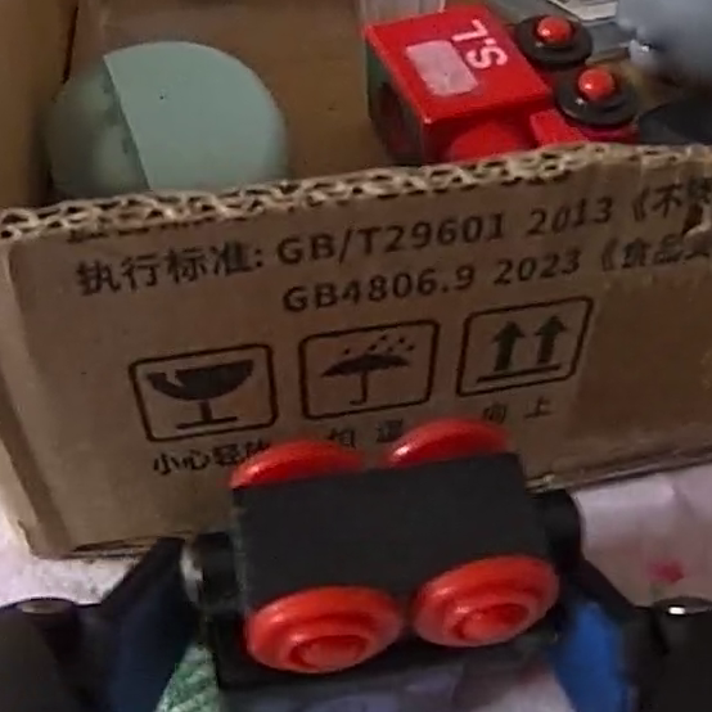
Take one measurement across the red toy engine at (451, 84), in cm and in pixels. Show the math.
Physical span ≈ 5.2 cm
Endpoints: (368, 95), (604, 66)
Apparent span = √((604 - 368)² + (95 - 66)²) = 238 px
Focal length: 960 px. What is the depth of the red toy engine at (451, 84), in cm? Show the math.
Distance from the camera = focal length × physical span / apparent span = 960 × 5.2 / 238 = 21.0 cm
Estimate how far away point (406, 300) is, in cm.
13.0
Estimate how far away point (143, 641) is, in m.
0.111
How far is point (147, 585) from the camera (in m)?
0.120
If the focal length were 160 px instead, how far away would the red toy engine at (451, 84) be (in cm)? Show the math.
Distance from the camera = focal length × physical span / apparent span = 160 × 5.2 / 238 = 3.5 cm
